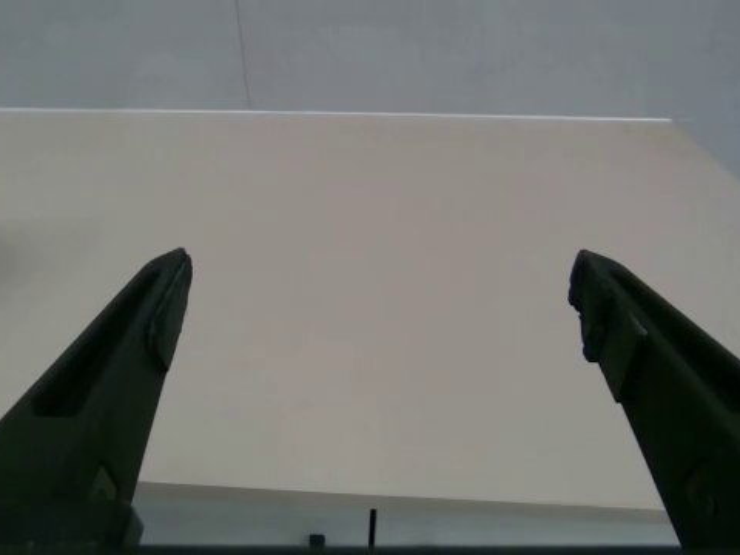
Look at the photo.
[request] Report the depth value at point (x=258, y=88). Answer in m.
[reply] 0.741 m.
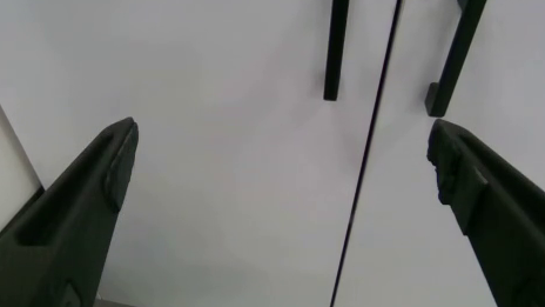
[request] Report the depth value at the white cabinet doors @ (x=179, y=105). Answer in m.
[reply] 0.356 m.
